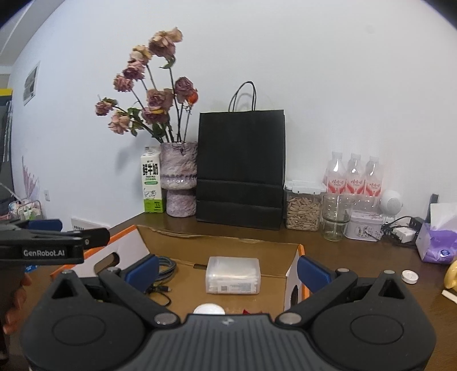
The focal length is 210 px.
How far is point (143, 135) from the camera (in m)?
0.78
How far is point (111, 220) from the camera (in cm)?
96.8
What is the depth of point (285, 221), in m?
0.60
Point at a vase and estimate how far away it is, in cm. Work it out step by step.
Position in the image: (178, 157)
Endpoints: (178, 142), (178, 217)
Size in pixels = 217 - 142 = 75 px
True size ≈ 23.9 cm
Distance = focal length * true size / size in pixels = 210 * 23.9 / 75 = 66.9 cm
